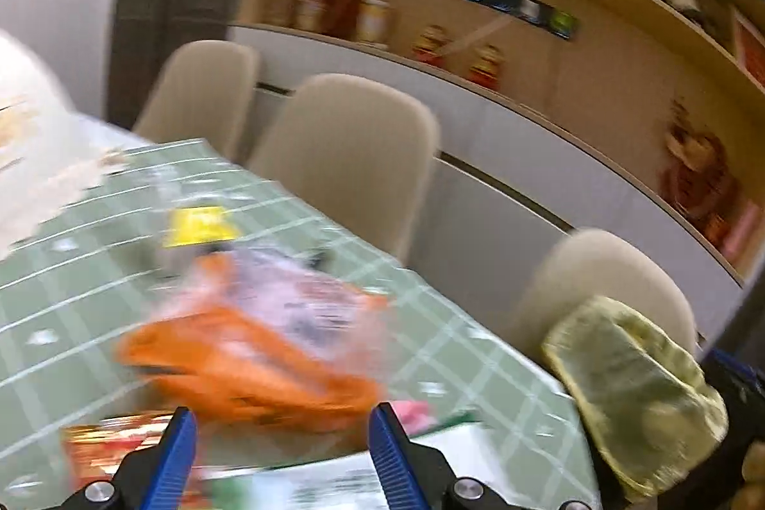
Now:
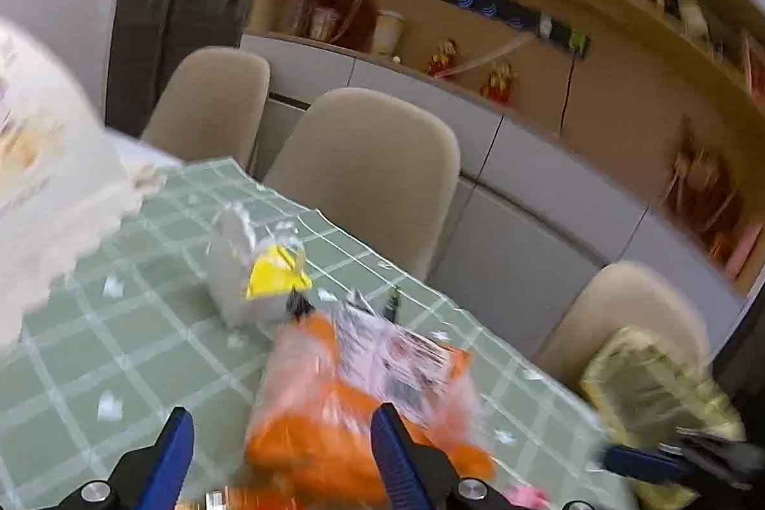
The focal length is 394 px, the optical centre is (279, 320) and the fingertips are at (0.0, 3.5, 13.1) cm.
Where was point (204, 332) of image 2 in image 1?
[138, 281]
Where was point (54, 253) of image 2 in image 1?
[20, 218]
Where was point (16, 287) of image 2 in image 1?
out of view
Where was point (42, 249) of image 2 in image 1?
[9, 215]
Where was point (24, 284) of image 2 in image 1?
out of view
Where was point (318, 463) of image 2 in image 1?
[208, 389]
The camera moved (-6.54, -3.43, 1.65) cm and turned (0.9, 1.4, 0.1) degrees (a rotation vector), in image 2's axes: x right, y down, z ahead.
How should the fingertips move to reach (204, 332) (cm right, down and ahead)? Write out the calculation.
Same point in image 1: (138, 281)
Lens distortion: too large to triangulate
Depth by eye: about 27.1 cm
Right of the camera = (x - centre x) * depth / focal length = (204 - 279) * 27.1 / 394 = -5.2 cm
Down from the camera = (y - centre y) * depth / focal length = (332 - 320) * 27.1 / 394 = 0.8 cm
Offset = (right, down, depth) - fingertips = (-5.2, 0.8, 27.1) - (0.0, 3.5, 13.1) = (-5.2, -2.7, 14.0) cm
Between the fingers? no
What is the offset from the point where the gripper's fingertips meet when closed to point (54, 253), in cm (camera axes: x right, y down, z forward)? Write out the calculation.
Same point in image 1: (20, 218)
Lens distortion: too large to triangulate
Depth by eye: about 28.7 cm
Right of the camera: about -18.8 cm
Down from the camera: about -5.6 cm
Offset = (right, down, depth) - fingertips = (-18.8, -5.6, 28.7) - (0.0, 3.5, 13.1) = (-18.8, -9.1, 15.6) cm
Between the fingers? no
